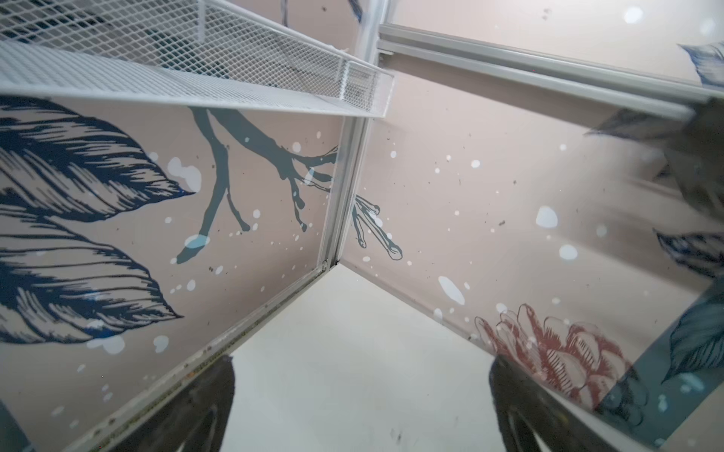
Query: Depth estimate for point (x=637, y=182), please. Measure in metres. Round it. Format: JSON
Result: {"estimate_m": 0.34}
Query: Guess how far point (x=299, y=384) is from the lens. Measure in metres. Round it. Format: JSON
Result: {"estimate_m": 0.34}
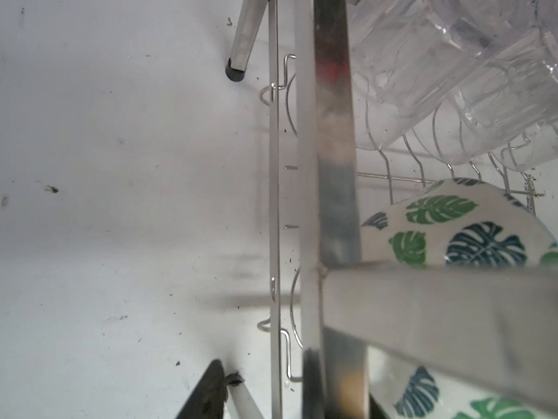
Query: Depth estimate for point (x=53, y=175), please. Measure in metres. Round it. Format: JSON
Result: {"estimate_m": 0.17}
Query: Guess how far point (x=232, y=398) is from the lens. Measure in metres. Round it. Format: JSON
Result: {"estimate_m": 0.16}
